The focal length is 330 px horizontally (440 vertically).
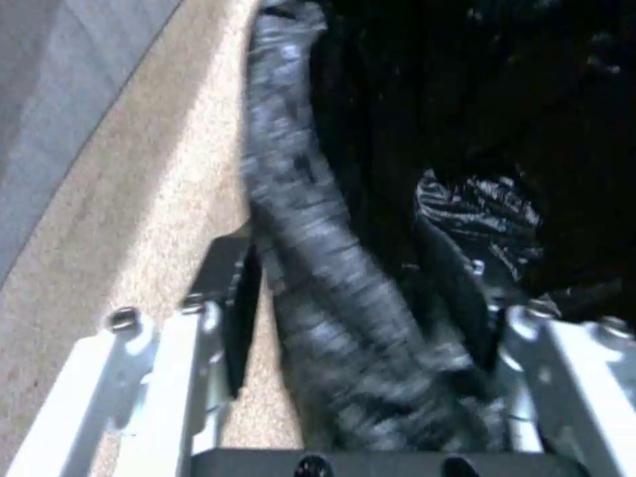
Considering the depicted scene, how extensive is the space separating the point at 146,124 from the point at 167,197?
93 millimetres

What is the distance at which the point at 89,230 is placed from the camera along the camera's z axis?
38.7 cm

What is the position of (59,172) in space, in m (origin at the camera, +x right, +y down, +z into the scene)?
(-0.320, -0.061, 0.399)

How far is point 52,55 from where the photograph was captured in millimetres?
343

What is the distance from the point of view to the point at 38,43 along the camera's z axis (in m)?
0.328

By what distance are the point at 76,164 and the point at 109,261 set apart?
4.80 inches

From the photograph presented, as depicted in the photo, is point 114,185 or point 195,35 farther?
point 195,35

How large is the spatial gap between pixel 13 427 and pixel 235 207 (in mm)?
282

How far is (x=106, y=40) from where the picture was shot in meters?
0.391

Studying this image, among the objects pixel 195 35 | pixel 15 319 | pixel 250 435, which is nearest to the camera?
pixel 250 435

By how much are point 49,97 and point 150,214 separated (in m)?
0.139

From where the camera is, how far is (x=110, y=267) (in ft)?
1.220

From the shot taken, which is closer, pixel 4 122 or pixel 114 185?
pixel 4 122

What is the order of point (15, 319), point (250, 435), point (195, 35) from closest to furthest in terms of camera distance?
1. point (250, 435)
2. point (15, 319)
3. point (195, 35)

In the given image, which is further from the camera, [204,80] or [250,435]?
[204,80]

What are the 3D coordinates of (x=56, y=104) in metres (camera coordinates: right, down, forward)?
(-0.297, -0.114, 0.365)

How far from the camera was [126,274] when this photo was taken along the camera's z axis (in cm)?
36.8

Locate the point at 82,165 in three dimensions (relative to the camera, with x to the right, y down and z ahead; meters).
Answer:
(-0.303, -0.070, 0.414)

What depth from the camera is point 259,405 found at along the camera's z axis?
31.9cm

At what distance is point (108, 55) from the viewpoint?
0.403 meters

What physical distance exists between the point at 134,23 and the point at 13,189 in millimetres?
206

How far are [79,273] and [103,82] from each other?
0.599 ft

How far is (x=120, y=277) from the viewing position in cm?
36.8
